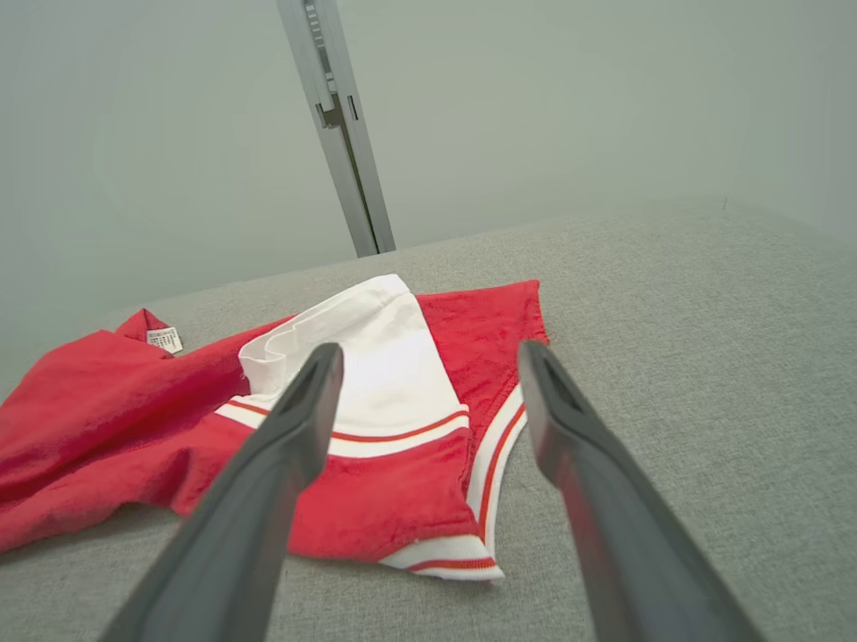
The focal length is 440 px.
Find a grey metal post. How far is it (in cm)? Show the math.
Position in the image: (337, 133)
Edge pixels: (316, 129), (363, 118)
Span in the image = √((363 − 316)² + (129 − 118)²) = 48 px
Real span ≈ 7.6 cm
Distance = focal length × real span ÷ span in the image = 440 × 7.6 ÷ 48 = 69.7 cm
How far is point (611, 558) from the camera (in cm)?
6.2
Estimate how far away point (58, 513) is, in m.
0.22
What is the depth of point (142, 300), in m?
0.83
